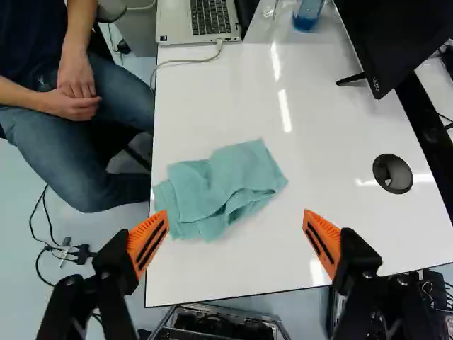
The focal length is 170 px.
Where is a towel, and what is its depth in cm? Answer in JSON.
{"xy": [225, 185], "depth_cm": 29.5}
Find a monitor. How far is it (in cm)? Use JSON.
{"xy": [400, 35], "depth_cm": 29.3}
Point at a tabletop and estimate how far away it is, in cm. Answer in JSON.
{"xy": [318, 163], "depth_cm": 35.6}
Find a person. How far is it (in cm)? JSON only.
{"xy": [42, 106], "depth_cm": 49.5}
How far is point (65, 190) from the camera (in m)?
0.51
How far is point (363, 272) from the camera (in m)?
0.10
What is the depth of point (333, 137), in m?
0.38
